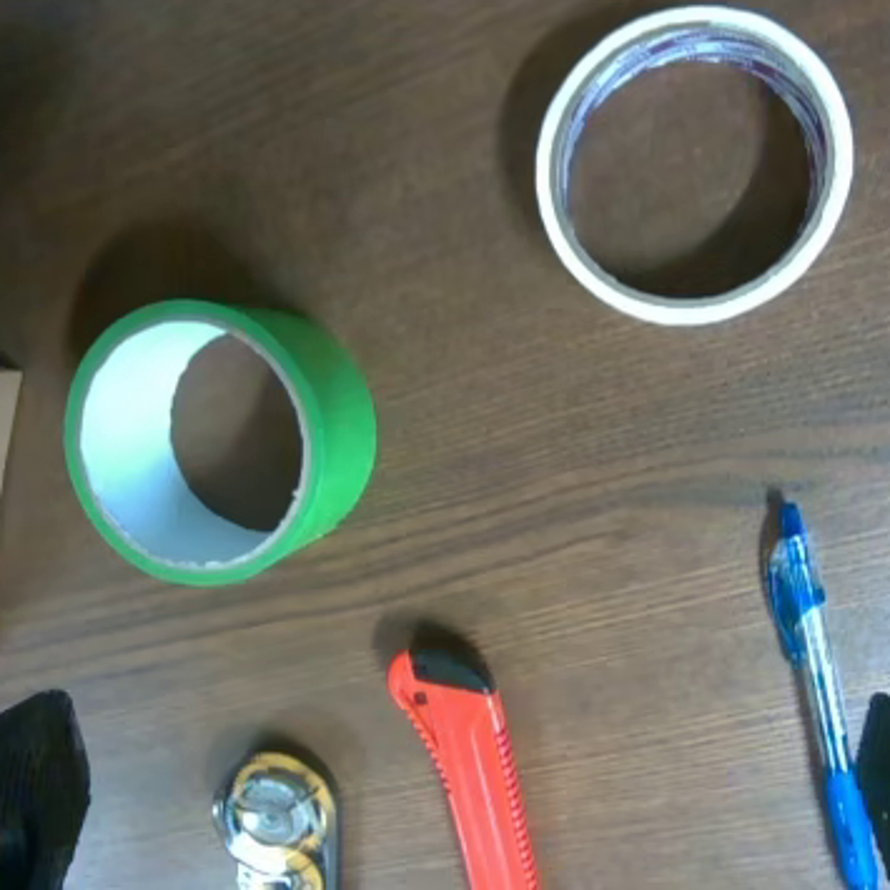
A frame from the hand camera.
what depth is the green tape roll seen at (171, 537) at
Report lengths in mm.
274 mm
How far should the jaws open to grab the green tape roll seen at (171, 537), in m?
0.10 m
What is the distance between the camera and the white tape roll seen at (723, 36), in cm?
24 cm
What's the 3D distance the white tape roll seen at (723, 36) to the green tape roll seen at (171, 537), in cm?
23 cm
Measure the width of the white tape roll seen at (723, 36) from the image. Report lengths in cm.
9 cm
